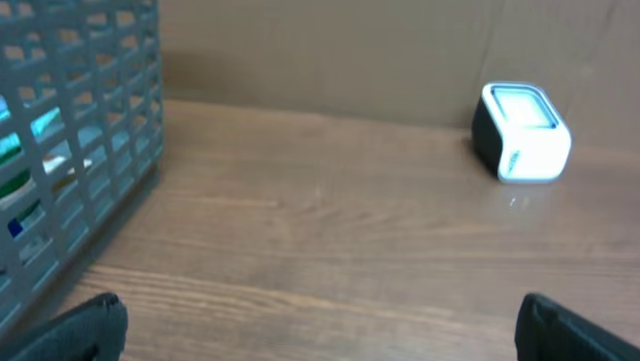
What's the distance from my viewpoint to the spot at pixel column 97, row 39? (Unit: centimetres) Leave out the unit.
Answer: 25.9
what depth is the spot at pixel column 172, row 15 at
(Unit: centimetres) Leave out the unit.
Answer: 59.5
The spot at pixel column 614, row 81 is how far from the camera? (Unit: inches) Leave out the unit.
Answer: 21.6
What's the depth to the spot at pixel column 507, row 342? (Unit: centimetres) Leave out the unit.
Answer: 28.1
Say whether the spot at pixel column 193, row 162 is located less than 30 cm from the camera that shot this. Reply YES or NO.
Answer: NO
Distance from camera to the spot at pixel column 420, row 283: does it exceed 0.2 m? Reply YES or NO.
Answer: YES
